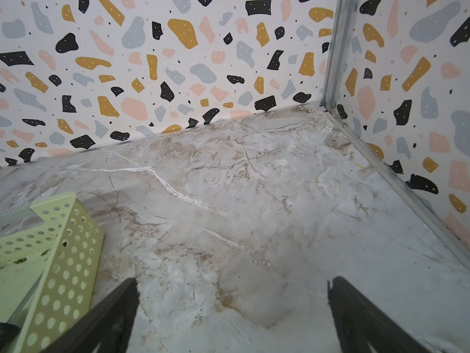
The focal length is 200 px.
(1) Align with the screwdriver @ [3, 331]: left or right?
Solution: left
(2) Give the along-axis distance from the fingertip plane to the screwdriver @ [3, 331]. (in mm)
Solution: roughly 66 millimeters
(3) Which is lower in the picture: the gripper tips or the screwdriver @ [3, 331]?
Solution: the screwdriver @ [3, 331]
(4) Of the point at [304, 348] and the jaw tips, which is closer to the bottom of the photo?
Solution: the point at [304, 348]
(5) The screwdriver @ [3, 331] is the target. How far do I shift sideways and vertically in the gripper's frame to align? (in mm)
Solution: left: 260 millimeters, then down: 161 millimeters
